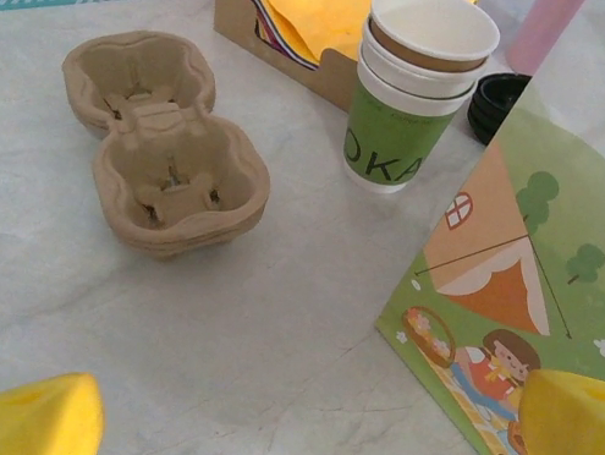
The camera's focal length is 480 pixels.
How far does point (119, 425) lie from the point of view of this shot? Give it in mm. 270mm.
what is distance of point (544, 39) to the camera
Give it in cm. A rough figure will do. 52cm.
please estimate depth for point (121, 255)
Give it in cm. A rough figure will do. 33cm.
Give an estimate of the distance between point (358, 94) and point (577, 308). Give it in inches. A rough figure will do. 8in.
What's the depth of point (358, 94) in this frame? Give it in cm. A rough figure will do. 35cm.
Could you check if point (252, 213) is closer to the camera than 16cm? Nope.
